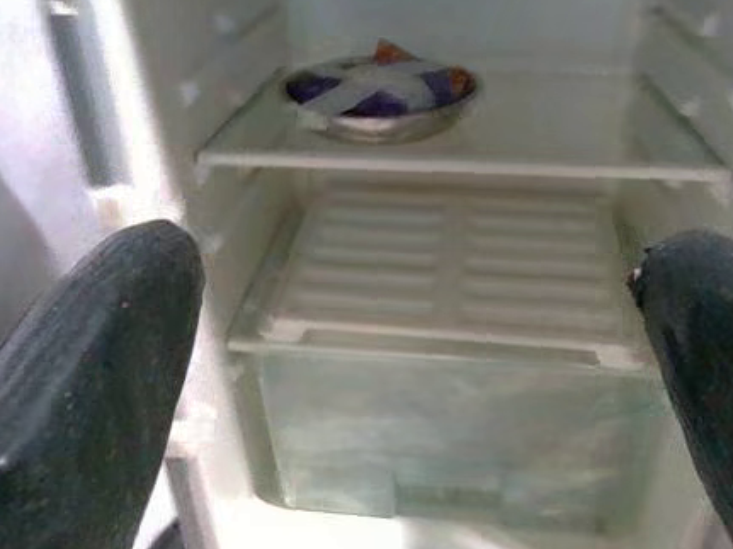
* **the spot at column 85, row 70 distance from lens:** 39.1 cm
* **est. distance the spot at column 427, row 204 to the spot at column 531, row 435:** 26.7 cm
* **the spot at column 531, row 435 depth value:** 62.8 cm
* **Euclidean distance the spot at column 85, row 70 to the spot at column 211, row 454:** 34.5 cm
